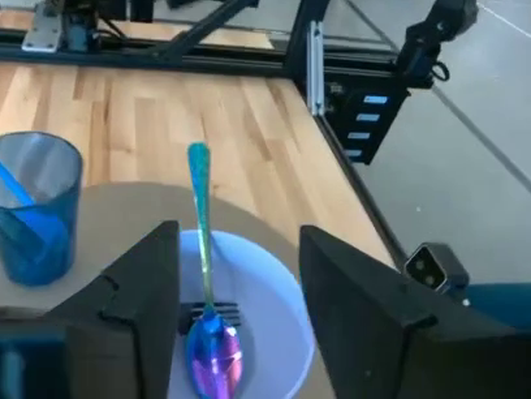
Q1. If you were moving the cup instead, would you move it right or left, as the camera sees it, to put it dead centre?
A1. Right

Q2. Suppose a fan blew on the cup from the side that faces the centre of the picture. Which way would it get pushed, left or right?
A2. Left

